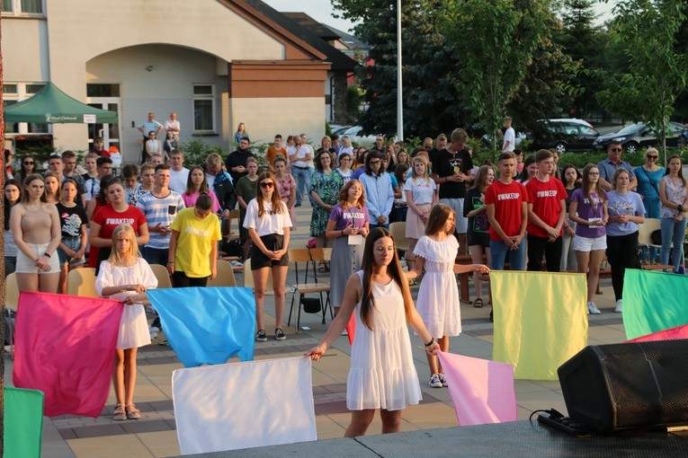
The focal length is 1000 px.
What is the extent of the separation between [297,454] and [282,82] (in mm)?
31732

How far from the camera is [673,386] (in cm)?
530

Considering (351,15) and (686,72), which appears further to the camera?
(351,15)

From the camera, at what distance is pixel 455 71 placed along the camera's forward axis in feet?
145

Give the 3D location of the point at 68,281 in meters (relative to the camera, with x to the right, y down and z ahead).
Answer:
(-2.94, 0.56, 10.67)

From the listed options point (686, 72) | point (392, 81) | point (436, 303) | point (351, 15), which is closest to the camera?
point (436, 303)

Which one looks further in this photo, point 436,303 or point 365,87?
point 365,87

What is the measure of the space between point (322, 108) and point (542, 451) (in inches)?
1278

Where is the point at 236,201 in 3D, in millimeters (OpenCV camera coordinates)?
(-1955, -497, 18094)

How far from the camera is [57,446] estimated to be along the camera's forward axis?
8148 mm

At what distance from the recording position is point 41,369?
8.66 meters

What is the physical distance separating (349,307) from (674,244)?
360 inches

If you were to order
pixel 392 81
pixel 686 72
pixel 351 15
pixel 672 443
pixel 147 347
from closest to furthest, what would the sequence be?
pixel 672 443
pixel 147 347
pixel 686 72
pixel 392 81
pixel 351 15

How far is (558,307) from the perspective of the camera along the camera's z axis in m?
9.77

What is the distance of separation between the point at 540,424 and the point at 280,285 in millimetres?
6799

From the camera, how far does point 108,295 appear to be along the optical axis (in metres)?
9.12

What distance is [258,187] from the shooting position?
11852 millimetres

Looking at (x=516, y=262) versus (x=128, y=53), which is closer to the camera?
(x=516, y=262)

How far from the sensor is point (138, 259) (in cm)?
938

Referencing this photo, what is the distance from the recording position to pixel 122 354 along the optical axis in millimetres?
8867

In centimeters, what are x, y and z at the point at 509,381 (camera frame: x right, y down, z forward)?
(124, 115, 750)

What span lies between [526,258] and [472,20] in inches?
418

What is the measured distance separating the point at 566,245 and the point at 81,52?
23.0 m
